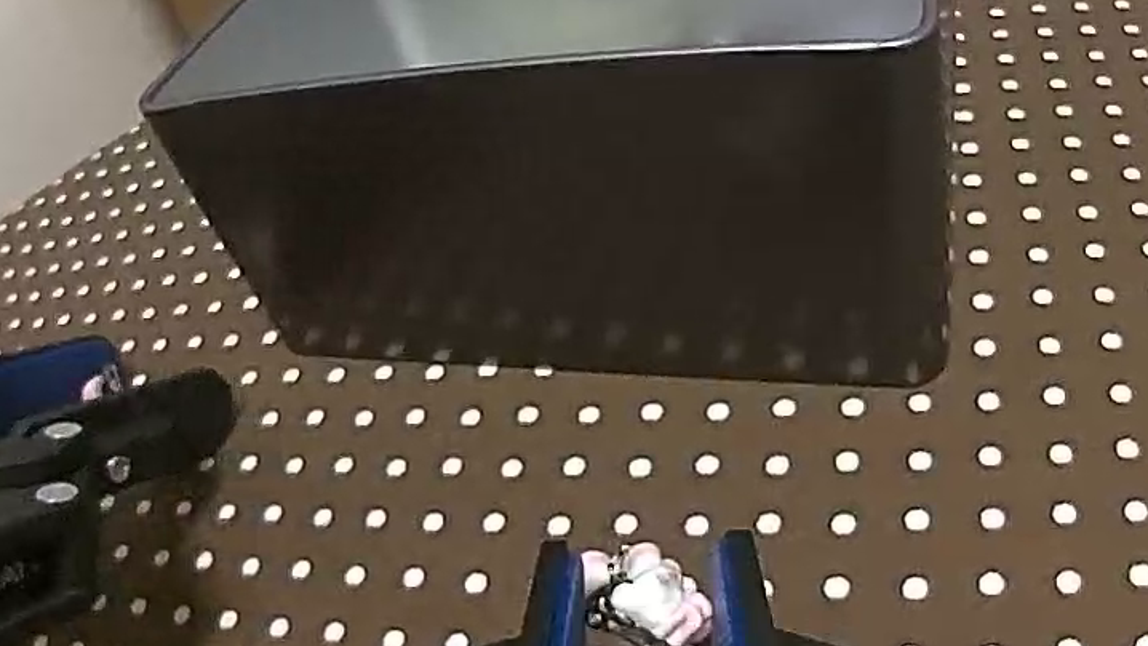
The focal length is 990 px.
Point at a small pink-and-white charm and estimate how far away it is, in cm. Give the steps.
Location: (653, 602)
Endpoints: (621, 642), (669, 557)
Apparent size = √((669 - 621)² + (642 - 557)²) = 98 px
Real size ≈ 1.3 cm
Depth = focal length × real size / apparent size = 990 × 1.3 / 98 = 13.1 cm
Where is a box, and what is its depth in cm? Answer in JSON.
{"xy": [592, 223], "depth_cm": 15.9}
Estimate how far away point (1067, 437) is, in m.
0.155
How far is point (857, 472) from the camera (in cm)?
16.0
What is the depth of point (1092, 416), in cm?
15.6
